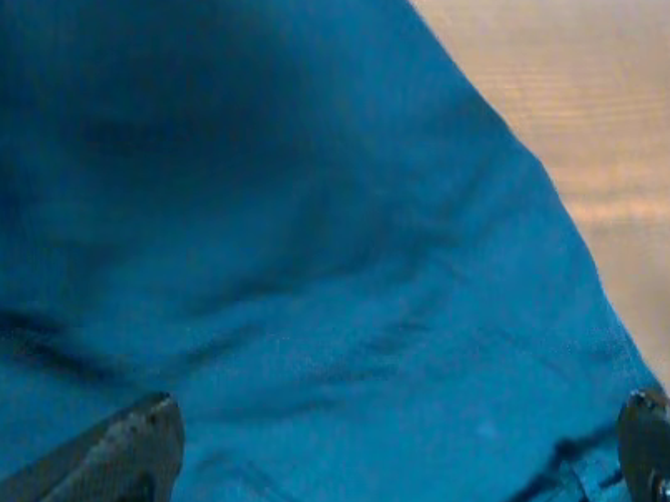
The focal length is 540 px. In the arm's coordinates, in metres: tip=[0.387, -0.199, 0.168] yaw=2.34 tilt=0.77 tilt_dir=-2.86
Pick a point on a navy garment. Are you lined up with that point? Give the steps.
Navy garment: pixel (283, 245)
Going straight down, the gripper lands at: (252, 373)
Error right in the picture ≈ 0.010 m
Error up in the picture ≈ 0.057 m
Picture right, in the arm's axes = (cos(yaw), sin(yaw)) = (cos(2.34), sin(2.34)) = (-0.696, 0.718)
Picture up, in the arm's axes = (-sin(yaw), cos(yaw)) = (-0.718, -0.696)
Move = error right × picture right + error up × picture up = 0.010 × (-0.696, 0.718) + 0.057 × (-0.718, -0.696) = (-0.048, -0.032) m
New position = tip + move = (0.387, -0.199) + (-0.048, -0.032) = (0.339, -0.231) m
Length of the move = √((-0.048)² + (-0.032)²) = 0.058 m
Lined up (within 0.02 m)? 0.058 ≥ 0.02, so no
